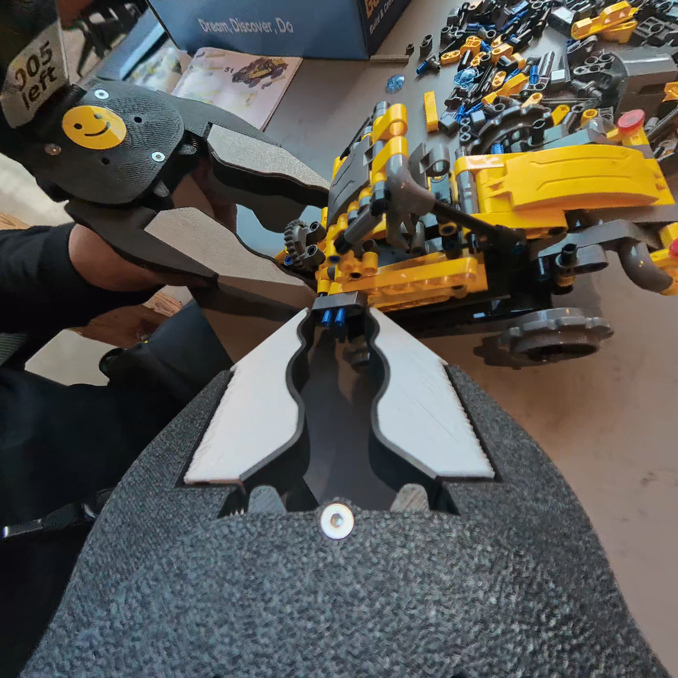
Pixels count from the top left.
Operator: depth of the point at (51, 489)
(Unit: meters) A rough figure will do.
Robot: 0.18
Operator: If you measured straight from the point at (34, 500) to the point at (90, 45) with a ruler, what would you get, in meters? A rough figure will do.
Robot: 2.84
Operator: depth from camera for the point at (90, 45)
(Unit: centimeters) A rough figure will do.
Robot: 177
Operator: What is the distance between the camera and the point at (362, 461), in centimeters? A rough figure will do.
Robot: 17
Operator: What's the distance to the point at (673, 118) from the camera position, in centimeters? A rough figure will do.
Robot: 16
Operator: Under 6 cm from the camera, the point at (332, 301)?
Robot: nope
